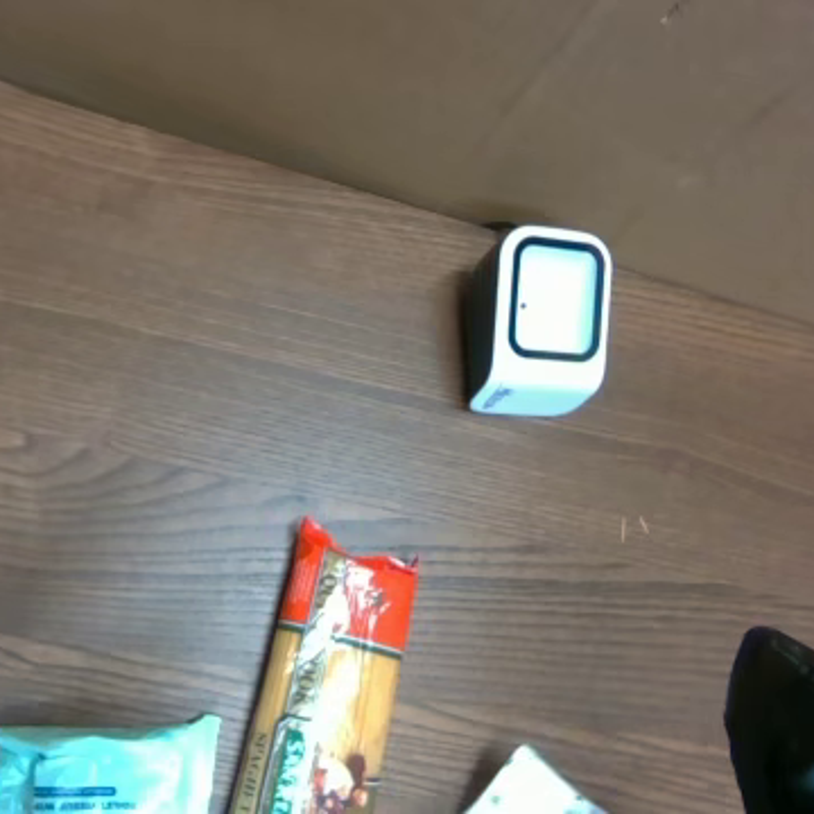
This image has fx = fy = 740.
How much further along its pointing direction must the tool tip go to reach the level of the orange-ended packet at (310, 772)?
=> roughly 0.220 m
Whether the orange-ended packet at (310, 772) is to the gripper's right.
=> no
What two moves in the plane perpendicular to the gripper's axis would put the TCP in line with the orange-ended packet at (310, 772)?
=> 0.013 m left, 0.307 m down
